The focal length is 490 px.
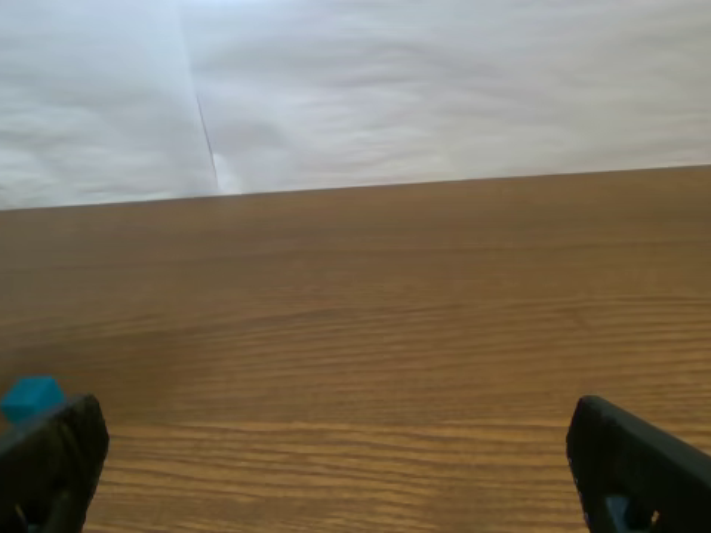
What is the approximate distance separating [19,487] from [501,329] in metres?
0.35

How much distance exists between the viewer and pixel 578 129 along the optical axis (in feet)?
1.94

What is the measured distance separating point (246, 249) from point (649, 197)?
0.45 metres

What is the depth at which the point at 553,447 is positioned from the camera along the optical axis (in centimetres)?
28.8

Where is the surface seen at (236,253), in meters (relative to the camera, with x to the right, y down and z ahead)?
(-0.129, -0.014, 0.519)

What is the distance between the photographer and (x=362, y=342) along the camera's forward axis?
382mm

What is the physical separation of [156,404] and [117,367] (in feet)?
0.20

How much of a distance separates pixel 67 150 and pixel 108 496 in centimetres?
52.3

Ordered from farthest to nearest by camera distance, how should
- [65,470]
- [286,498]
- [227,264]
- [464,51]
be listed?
1. [464,51]
2. [227,264]
3. [286,498]
4. [65,470]

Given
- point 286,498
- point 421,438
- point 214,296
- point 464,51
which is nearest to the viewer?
point 286,498

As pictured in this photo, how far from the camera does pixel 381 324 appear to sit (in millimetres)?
398

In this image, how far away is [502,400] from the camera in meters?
0.32

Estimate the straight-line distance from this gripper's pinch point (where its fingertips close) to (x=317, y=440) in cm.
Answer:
22.2

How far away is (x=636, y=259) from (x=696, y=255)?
0.05 m

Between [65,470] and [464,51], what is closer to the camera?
[65,470]

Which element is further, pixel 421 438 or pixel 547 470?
pixel 421 438

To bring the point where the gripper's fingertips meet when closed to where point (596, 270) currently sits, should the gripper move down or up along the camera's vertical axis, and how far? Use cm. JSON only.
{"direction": "up", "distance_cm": 2.8}

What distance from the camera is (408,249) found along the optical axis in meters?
0.50

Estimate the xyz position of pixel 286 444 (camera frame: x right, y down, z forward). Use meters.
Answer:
(-0.044, 0.113, 0.304)

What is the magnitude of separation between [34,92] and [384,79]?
0.44 meters

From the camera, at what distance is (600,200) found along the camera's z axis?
0.55 metres

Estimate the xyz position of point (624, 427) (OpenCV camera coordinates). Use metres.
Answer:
(0.046, 0.028, 0.084)

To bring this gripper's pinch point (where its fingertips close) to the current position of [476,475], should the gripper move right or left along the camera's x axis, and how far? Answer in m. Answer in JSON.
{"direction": "right", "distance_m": 0.072}

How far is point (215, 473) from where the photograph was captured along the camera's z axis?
0.29 meters

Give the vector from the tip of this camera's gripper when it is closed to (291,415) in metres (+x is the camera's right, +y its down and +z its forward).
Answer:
(-0.040, 0.069, 0.226)

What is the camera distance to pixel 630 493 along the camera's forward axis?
8.1cm
